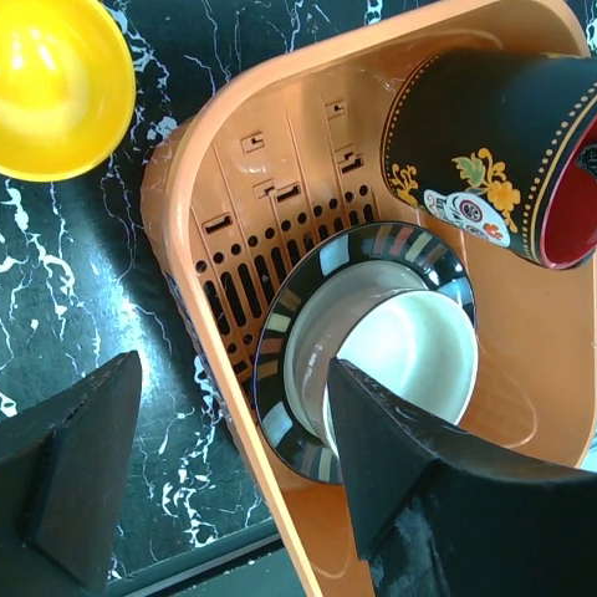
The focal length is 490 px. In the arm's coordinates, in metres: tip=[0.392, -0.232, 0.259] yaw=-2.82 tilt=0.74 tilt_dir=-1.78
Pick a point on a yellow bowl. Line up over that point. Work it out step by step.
Yellow bowl: at (30, 86)
Spot straight below the gripper: (101, 254)
Error right in the image ≈ -0.043 m
Error up in the image ≈ 0.109 m
Image right, in the arm's axes = (cos(yaw), sin(yaw)) = (cos(-2.82), sin(-2.82)) = (-0.949, -0.316)
Image up, in the arm's axes = (-sin(yaw), cos(yaw)) = (0.316, -0.949)
Move = error right × image right + error up × image up = -0.043 × (-0.949, -0.316) + 0.109 × (0.316, -0.949) = (0.075, -0.090) m
New position = tip + move = (0.392, -0.232) + (0.075, -0.090) = (0.467, -0.322) m
Distance to move = √(0.075² + (-0.090)²) = 0.117 m
Lined up to begin with (within 0.02 m)? 0.117 ≥ 0.02, so no
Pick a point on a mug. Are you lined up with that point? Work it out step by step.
Mug: at (488, 129)
Spot straight below the gripper: (101, 254)
Error right in the image ≈ 0.170 m
Error up in the image ≈ 0.084 m
Image right, in the arm's axes = (cos(yaw), sin(yaw)) = (cos(-2.82), sin(-2.82)) = (-0.949, -0.316)
Image up, in the arm's axes = (-sin(yaw), cos(yaw)) = (0.316, -0.949)
Move = error right × image right + error up × image up = 0.170 × (-0.949, -0.316) + 0.084 × (0.316, -0.949) = (-0.135, -0.133) m
New position = tip + move = (0.392, -0.232) + (-0.135, -0.133) = (0.257, -0.365) m
Distance to move = √((-0.135)² + (-0.133)²) = 0.190 m
Lined up (within 0.02 m)? 0.190 ≥ 0.02, so no
